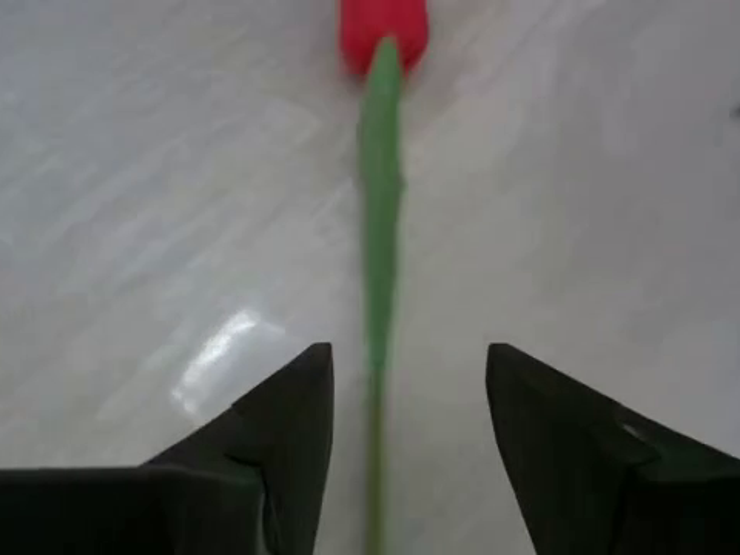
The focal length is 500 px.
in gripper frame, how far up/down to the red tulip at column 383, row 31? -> 7.8 cm up
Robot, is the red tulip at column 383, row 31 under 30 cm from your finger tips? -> yep
